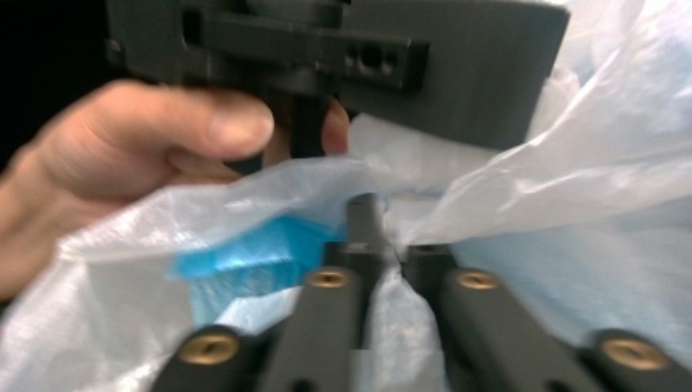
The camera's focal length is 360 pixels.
straight-line distance the point at (x=299, y=334) to the point at (x=418, y=267) (centimetres): 3.4
straight-line distance the point at (x=165, y=92) to the point at (x=155, y=276) (centimetres): 5.8
straight-line distance the point at (x=377, y=302) to the point at (x=387, y=356) (centimetres): 1.1
